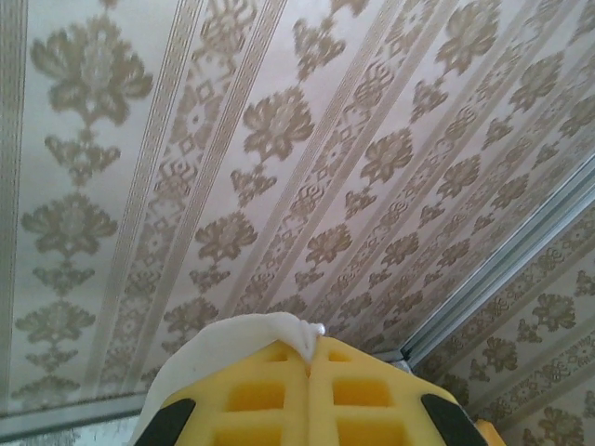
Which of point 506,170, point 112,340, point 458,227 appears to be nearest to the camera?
point 112,340

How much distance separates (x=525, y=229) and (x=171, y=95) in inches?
25.61

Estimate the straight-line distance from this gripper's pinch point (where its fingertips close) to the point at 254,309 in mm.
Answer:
418

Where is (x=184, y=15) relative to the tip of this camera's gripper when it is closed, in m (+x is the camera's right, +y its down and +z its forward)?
(-0.076, -0.168, 0.137)

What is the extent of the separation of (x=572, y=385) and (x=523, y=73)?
1.721 ft

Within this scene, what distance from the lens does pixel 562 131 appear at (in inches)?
19.68

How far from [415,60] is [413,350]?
0.699 meters

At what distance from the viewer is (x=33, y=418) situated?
1.426 feet

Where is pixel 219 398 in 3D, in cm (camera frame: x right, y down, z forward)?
(-1.5, 3.1, 6.5)

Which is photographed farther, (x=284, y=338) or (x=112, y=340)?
(x=112, y=340)

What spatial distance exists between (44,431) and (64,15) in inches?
18.17

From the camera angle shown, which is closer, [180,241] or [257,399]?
[257,399]

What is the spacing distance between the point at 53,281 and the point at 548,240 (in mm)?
746

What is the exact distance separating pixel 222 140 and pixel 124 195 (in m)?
0.095

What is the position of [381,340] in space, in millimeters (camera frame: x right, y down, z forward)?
(173, 250, 773)

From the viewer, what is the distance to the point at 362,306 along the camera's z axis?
0.624 m

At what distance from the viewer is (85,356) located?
422 millimetres

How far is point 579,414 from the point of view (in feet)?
1.923

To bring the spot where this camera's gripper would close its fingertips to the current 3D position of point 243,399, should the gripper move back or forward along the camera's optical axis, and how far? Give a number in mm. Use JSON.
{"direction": "back", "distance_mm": 21}

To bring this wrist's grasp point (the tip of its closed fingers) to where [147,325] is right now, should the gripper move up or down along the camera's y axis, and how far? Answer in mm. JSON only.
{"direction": "down", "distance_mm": 87}

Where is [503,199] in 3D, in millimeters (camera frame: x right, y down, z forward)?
(319, -38, 565)

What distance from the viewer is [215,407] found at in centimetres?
6.2

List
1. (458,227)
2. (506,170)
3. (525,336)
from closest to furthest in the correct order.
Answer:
1. (506,170)
2. (458,227)
3. (525,336)

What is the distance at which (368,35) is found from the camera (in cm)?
29.0

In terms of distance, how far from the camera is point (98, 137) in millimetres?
262

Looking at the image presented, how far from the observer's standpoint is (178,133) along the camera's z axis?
0.284 metres

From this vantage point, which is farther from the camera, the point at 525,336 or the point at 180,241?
the point at 525,336
